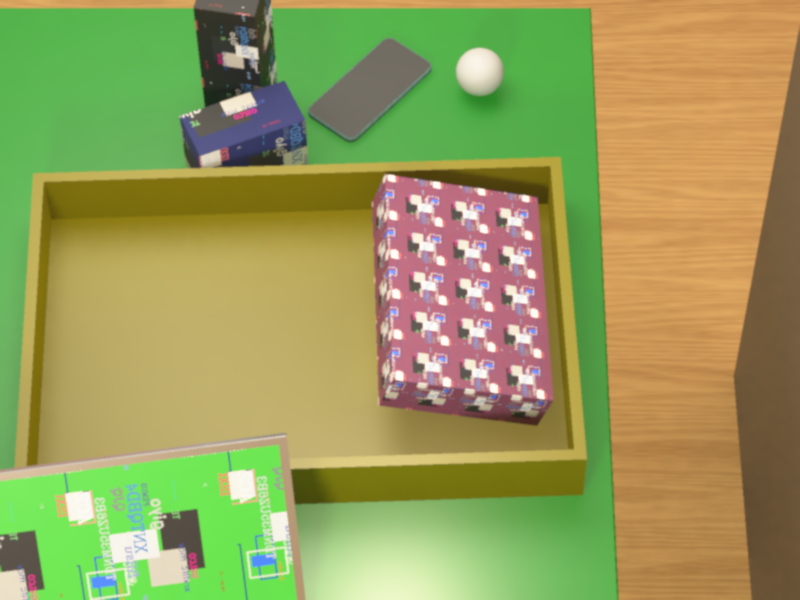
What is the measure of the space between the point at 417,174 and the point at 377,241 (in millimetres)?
106

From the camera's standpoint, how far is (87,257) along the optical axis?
2864 millimetres

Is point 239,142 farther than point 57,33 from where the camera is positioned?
No

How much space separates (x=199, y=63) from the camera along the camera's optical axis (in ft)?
9.938

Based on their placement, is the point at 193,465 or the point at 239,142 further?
the point at 239,142

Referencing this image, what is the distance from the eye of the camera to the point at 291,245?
2.871 meters

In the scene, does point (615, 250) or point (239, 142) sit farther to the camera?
point (615, 250)

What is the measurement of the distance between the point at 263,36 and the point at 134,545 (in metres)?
0.650

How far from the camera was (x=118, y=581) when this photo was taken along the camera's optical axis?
2.548 metres

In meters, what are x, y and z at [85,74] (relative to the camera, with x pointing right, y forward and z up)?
(-0.380, 3.021, 0.272)

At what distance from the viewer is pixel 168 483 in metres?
2.512

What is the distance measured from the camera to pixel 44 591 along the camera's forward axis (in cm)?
254.2

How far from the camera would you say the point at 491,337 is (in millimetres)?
2712

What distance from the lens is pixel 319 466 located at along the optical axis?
8.599 ft

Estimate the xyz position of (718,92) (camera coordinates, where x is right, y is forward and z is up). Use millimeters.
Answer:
(521, 4094, 340)

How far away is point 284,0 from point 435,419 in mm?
1625

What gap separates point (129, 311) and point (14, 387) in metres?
0.157
